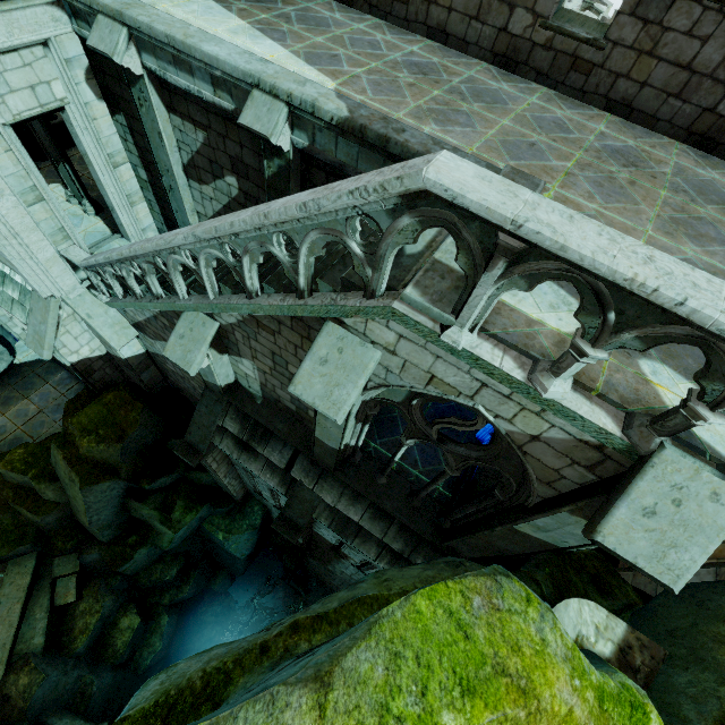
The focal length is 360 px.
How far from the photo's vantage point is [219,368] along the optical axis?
7621 millimetres

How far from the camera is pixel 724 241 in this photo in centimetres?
472

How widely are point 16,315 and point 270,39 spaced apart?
384 inches

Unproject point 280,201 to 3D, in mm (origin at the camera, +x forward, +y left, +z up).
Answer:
(3600, 816, 1603)

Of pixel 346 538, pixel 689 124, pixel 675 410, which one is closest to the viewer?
pixel 675 410

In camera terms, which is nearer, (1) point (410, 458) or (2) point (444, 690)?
(2) point (444, 690)

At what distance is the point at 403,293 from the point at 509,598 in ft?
8.88

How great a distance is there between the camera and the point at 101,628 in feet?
41.3

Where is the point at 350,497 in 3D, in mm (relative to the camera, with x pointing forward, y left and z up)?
(7969, 261, -2976)

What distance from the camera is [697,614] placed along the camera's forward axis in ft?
12.5

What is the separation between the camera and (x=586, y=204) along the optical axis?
473 centimetres

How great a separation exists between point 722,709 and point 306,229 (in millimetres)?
5473

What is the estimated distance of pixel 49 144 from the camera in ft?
34.1

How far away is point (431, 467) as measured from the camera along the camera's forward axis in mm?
9102

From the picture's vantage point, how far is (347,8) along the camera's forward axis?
24.1ft

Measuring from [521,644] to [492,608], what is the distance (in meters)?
0.29

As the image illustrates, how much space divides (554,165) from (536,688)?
5.87 metres

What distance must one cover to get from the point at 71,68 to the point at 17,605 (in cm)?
1515

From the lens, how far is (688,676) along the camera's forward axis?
3.33m

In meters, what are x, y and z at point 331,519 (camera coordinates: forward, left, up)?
(8.23, 0.71, -3.56)

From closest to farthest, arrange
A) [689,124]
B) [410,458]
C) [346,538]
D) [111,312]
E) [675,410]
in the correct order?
[675,410]
[689,124]
[346,538]
[410,458]
[111,312]

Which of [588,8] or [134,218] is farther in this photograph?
[588,8]

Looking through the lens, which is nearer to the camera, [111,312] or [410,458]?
[410,458]
